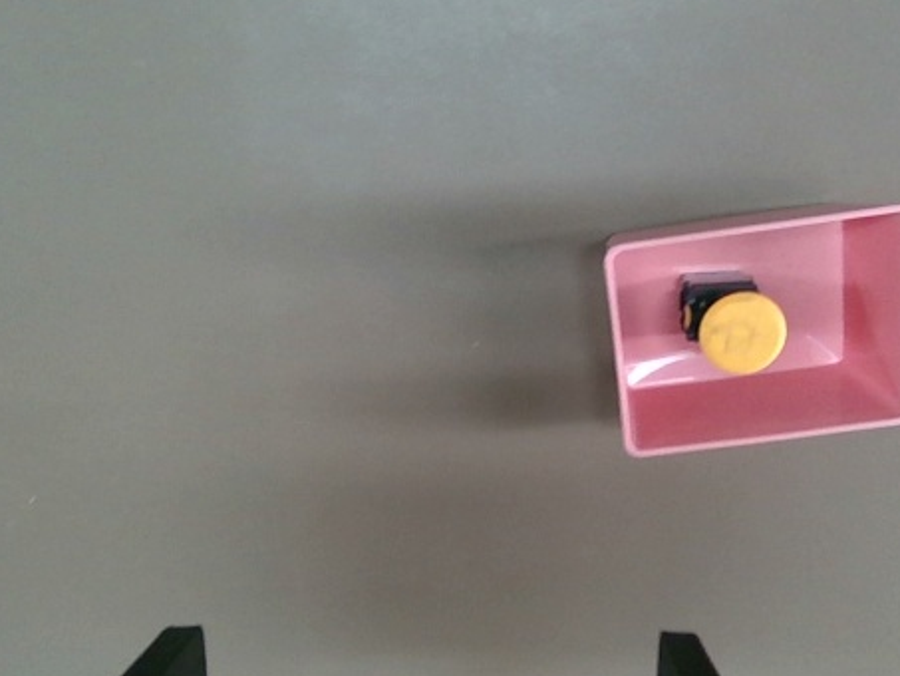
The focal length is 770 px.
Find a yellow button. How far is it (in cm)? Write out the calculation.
Position in the image: (744, 327)
Edges: (700, 332), (785, 332)
Apparent size = 785 − 700 = 85 px
True size ≈ 3.9 cm
Depth = focal length × true size ÷ apparent size = 770 × 3.9 ÷ 85 = 35.3 cm
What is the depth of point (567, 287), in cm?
43.2
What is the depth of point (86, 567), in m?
0.503
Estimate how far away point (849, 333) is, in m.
0.427
